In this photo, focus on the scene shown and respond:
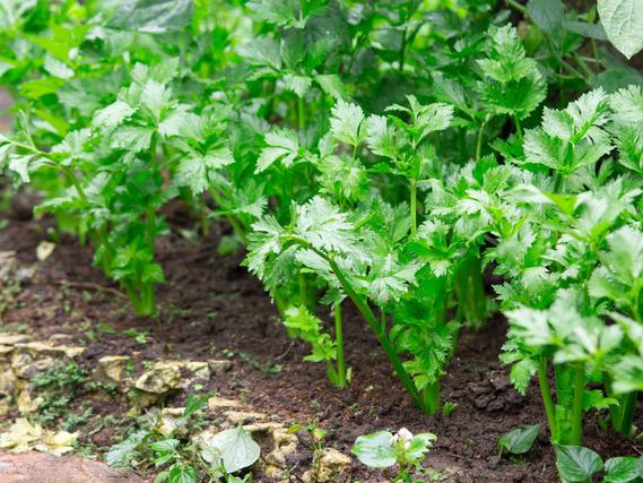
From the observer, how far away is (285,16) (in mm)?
2102

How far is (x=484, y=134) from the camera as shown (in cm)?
233

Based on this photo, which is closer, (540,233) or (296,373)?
(540,233)

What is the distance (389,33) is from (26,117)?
41.5 inches

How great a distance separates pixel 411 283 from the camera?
1.78 meters

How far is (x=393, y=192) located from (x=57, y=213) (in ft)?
4.21

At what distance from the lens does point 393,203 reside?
2476mm

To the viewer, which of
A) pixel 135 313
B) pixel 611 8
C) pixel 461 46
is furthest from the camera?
pixel 135 313

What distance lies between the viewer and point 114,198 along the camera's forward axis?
238cm

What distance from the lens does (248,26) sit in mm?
3482

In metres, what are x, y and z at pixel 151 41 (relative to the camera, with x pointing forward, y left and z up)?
(3.05, 0.62, 0.73)

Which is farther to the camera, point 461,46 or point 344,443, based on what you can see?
point 461,46

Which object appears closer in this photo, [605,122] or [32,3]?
[605,122]

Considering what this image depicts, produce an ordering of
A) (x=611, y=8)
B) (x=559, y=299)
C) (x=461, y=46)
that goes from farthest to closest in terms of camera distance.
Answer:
(x=461, y=46), (x=611, y=8), (x=559, y=299)

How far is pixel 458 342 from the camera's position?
2313 mm

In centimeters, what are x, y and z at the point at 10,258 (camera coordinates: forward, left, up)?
(286, 106, -6)

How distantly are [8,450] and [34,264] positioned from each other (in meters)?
0.97

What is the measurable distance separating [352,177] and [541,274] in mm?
489

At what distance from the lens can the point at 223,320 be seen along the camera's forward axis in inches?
99.1

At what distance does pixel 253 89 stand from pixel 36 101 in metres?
0.70

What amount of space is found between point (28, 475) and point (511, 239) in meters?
1.17

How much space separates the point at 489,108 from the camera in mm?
1983

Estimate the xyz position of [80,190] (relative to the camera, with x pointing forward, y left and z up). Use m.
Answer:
(2.34, 0.67, 0.14)
